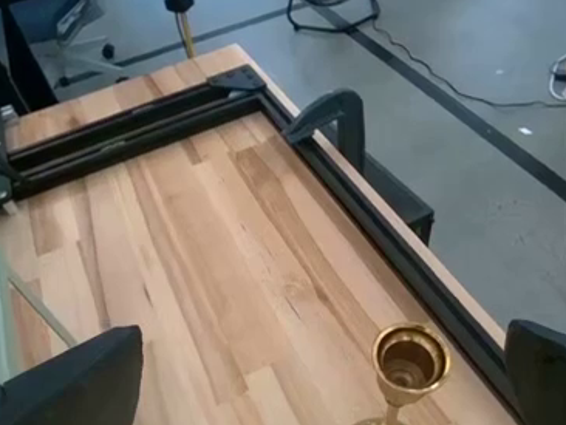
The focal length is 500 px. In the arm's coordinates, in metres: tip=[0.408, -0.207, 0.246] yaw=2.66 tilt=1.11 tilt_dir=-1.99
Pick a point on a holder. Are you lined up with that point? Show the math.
Holder: at (392, 424)
Where the gripper would land if lowered vertically: below the picture
Error right in the picture ≈ 0.028 m
Error up in the picture ≈ 0.058 m
Picture right, in the arm's axes = (cos(yaw), sin(yaw)) = (cos(2.66), sin(2.66)) = (-0.886, 0.463)
Picture up, in the arm's axes = (-sin(yaw), cos(yaw)) = (-0.463, -0.886)
Move = error right × picture right + error up × picture up = 0.028 × (-0.886, 0.463) + 0.058 × (-0.463, -0.886) = (-0.052, -0.038) m
New position = tip + move = (0.408, -0.207) + (-0.052, -0.038) = (0.356, -0.245) m
Distance to move = √((-0.052)² + (-0.038)²) = 0.064 m
Lined up (within 0.02 m)? 0.064 ≥ 0.02, so no
